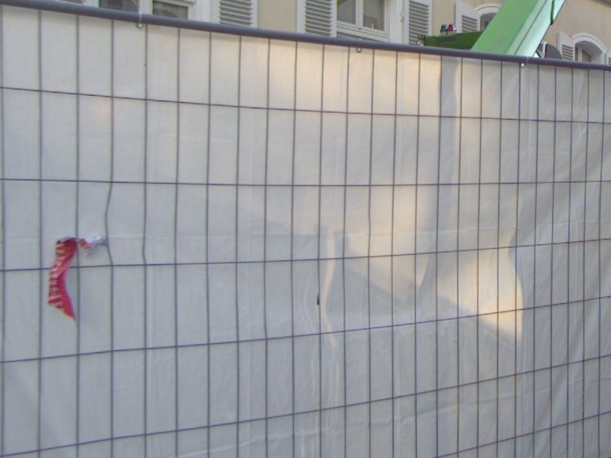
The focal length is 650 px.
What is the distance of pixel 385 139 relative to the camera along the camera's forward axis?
2.47m

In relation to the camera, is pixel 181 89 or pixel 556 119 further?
pixel 556 119

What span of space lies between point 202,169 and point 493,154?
1.20 meters

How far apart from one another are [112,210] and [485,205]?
1.44 meters

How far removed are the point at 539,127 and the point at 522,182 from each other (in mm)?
241

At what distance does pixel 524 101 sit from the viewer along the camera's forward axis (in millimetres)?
2641

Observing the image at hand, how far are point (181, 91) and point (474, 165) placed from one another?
1197mm

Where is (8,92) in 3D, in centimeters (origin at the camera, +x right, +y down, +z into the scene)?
(-88, -40, 202)

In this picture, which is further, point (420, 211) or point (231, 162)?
point (420, 211)

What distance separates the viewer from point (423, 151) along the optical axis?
2510mm

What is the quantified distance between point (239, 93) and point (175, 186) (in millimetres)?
372

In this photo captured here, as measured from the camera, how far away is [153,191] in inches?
87.1

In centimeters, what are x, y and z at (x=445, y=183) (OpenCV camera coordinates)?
(56, -17, 254)

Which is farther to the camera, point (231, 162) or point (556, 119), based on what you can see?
point (556, 119)

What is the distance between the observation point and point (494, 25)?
192 inches

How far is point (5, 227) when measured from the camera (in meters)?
2.06

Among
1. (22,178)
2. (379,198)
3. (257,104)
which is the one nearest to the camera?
(22,178)

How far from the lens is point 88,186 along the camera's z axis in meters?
2.15

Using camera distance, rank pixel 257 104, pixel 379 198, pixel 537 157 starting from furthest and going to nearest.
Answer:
1. pixel 537 157
2. pixel 379 198
3. pixel 257 104

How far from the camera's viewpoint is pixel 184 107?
220cm

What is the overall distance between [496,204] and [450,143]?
336 mm

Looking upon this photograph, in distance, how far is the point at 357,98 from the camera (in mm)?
2411

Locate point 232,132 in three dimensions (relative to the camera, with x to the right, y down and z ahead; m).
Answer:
(-0.25, -0.33, 2.27)
